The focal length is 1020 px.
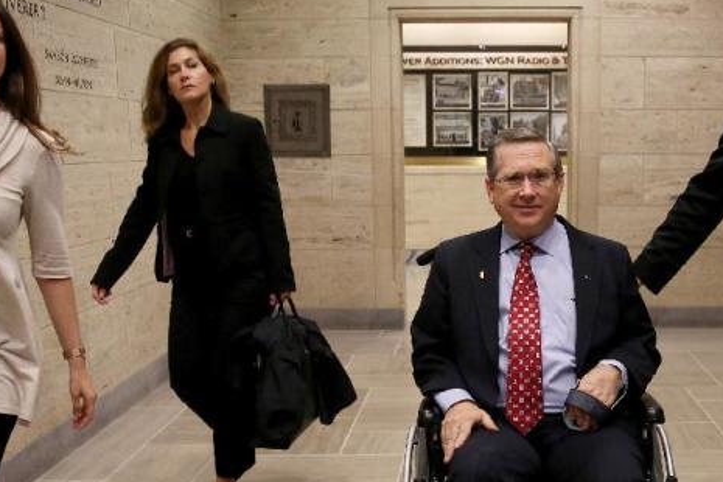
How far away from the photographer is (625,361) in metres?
2.32

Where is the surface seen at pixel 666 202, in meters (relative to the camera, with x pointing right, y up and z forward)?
(2.19, 0.28, 7.14)

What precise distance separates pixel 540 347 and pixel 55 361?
2.72 m

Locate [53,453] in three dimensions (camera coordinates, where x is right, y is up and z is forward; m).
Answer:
(-1.27, -0.89, 4.39)

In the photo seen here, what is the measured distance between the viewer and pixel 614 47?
7.06 m

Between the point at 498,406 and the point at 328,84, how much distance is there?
5.16 meters

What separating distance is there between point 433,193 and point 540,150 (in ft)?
31.9

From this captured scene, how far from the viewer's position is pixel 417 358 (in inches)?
97.4

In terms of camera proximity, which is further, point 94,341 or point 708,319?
point 708,319

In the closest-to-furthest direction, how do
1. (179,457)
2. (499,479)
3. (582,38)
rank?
(499,479)
(179,457)
(582,38)

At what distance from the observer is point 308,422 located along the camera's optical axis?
328 centimetres

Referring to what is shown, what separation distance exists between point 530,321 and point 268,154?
4.68ft

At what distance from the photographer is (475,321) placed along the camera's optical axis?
7.89 feet

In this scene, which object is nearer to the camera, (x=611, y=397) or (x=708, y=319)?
(x=611, y=397)

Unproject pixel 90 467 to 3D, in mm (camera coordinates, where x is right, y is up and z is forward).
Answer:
(-1115, -949, 4359)

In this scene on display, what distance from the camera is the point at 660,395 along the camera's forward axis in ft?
17.1

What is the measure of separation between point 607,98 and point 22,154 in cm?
538

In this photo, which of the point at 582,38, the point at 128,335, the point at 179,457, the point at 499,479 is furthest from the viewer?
the point at 582,38

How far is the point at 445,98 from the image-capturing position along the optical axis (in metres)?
12.0

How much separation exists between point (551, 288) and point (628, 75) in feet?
16.5

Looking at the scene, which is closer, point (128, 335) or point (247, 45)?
point (128, 335)

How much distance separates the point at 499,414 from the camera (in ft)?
7.81

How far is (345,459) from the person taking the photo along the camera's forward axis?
4303 millimetres
